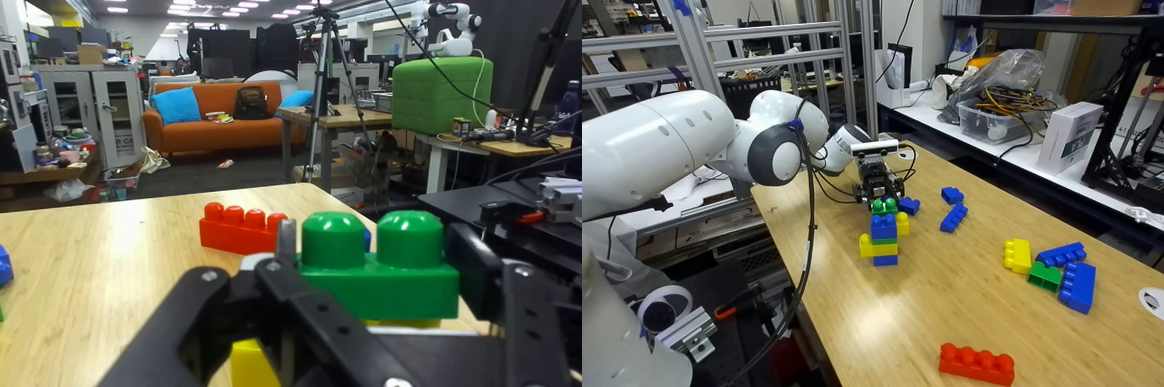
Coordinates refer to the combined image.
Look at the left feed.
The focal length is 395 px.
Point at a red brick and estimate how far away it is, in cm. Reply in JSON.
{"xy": [237, 234], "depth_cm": 52.3}
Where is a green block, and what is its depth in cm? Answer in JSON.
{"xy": [380, 294], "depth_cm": 14.6}
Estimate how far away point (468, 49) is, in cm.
215.3
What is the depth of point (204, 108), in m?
4.604
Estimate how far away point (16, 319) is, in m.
0.390
